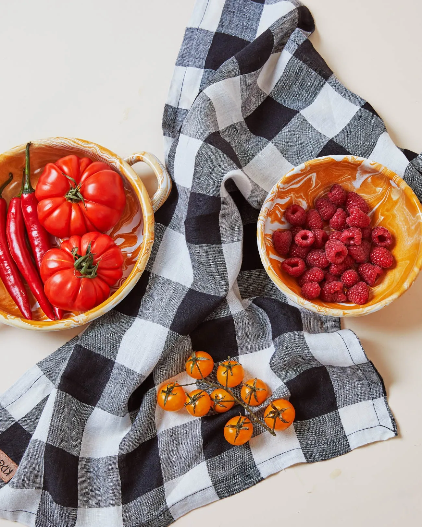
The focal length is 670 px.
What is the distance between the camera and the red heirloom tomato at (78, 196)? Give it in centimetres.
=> 60.0 cm.
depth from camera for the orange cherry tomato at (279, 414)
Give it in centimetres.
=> 58.8 cm.
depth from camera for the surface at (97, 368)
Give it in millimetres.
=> 623 mm.
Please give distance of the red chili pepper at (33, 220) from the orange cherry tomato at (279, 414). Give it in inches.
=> 11.2 in.
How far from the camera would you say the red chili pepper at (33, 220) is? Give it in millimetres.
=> 622 mm.
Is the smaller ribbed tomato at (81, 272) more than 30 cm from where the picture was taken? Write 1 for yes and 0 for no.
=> 1
